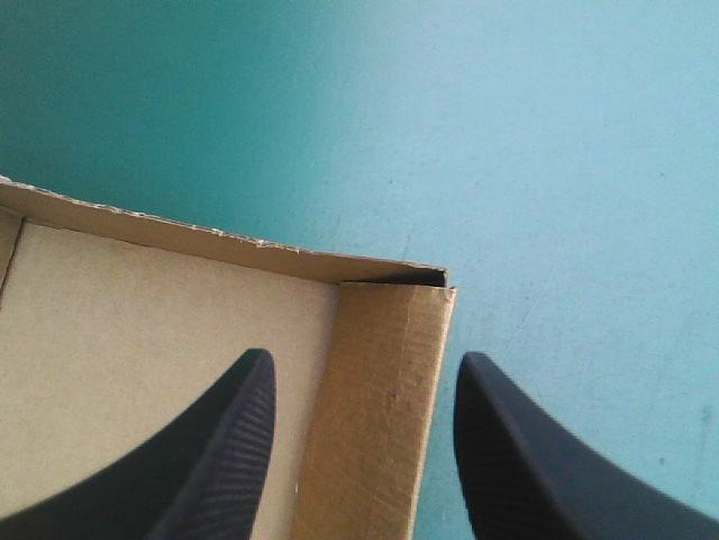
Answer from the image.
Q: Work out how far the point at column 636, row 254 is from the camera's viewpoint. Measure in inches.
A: It's 13.5 in away.
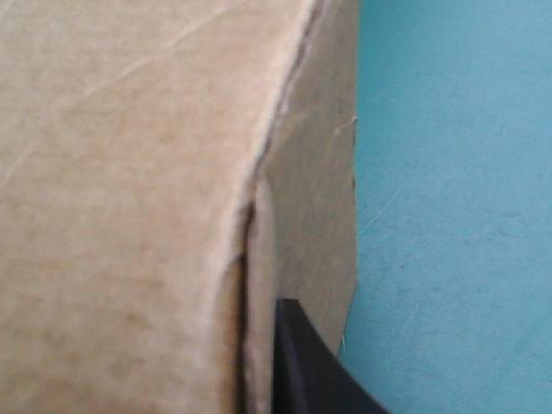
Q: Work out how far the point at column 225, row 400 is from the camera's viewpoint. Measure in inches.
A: It's 3.0 in away.
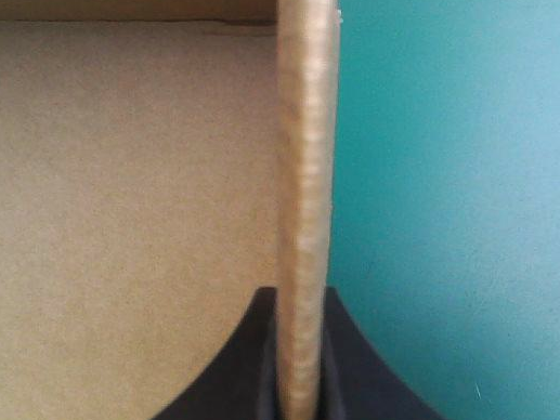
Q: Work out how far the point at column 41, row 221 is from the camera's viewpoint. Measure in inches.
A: It's 7.7 in away.
